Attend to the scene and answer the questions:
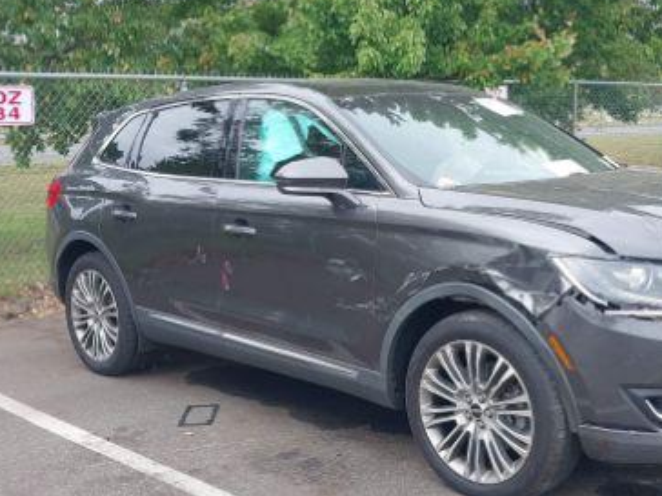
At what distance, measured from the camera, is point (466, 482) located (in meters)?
4.16

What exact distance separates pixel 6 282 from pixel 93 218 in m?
3.11

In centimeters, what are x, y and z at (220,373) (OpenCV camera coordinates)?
(-68, 77, 632)

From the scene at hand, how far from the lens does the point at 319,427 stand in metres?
5.19

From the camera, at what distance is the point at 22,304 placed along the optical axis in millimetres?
8624

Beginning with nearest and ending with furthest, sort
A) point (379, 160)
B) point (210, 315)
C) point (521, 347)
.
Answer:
point (521, 347), point (379, 160), point (210, 315)

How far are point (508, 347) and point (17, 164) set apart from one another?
634 centimetres

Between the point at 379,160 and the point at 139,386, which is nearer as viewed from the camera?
the point at 379,160

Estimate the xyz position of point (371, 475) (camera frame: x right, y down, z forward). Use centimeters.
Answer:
(18, 101, 451)

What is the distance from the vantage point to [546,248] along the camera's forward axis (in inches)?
152

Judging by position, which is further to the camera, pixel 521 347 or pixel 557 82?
pixel 557 82

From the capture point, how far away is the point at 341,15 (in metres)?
10.7

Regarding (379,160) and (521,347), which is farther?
(379,160)

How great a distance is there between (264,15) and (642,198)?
27.2 ft

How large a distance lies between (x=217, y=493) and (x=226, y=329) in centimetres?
119

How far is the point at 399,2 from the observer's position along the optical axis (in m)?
10.9

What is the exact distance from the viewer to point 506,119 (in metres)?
5.42

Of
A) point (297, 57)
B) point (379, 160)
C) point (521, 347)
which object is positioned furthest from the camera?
point (297, 57)

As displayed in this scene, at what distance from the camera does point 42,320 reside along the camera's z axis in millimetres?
8102

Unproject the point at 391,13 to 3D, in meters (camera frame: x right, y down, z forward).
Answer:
(0.62, -2.38, 10.48)

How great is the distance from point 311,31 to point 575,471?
23.8 feet

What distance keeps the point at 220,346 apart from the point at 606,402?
2343 millimetres

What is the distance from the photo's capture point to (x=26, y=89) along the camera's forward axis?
8171 mm
